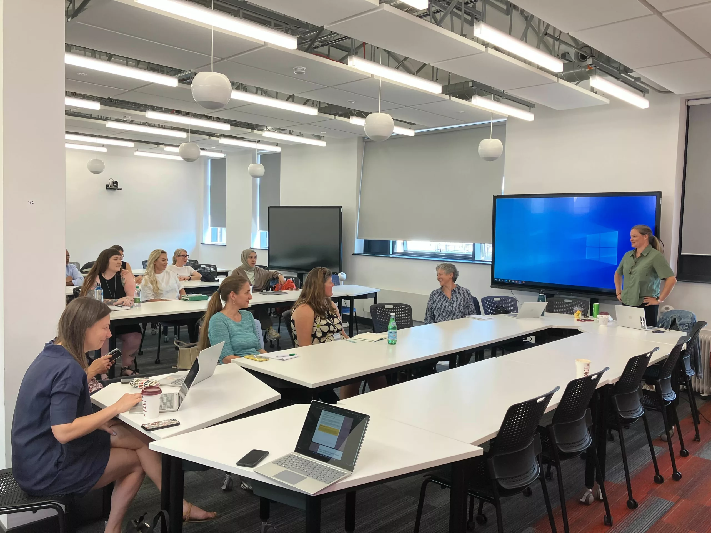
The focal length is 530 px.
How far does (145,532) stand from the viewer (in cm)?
227

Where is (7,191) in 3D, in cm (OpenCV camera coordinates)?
(-181, -39, 277)

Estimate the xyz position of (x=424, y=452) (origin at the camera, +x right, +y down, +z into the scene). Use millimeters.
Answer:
(274, 740, 2119)

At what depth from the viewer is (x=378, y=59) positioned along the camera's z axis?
689 cm

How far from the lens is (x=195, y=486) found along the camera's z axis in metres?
3.40

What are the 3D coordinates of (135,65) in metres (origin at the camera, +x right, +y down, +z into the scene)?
(-2.71, -2.48, 6.59)

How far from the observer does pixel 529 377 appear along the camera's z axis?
3352mm

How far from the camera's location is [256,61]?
5.17m

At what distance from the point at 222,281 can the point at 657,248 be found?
451 centimetres

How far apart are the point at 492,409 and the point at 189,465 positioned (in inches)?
58.4

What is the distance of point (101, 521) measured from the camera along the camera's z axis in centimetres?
295

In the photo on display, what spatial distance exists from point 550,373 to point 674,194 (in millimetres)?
3774

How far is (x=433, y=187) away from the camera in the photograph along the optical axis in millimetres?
8891

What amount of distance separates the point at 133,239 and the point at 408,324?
962cm

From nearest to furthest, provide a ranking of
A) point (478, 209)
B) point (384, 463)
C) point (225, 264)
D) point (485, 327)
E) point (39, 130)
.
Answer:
point (384, 463)
point (39, 130)
point (485, 327)
point (478, 209)
point (225, 264)

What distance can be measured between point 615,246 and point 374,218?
14.6 ft

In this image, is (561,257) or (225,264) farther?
(225,264)

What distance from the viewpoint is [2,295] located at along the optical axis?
110 inches

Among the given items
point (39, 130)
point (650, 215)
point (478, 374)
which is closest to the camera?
point (39, 130)

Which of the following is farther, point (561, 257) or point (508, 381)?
point (561, 257)

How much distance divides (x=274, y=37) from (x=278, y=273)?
4.07 metres

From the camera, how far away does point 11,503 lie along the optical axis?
7.07 ft
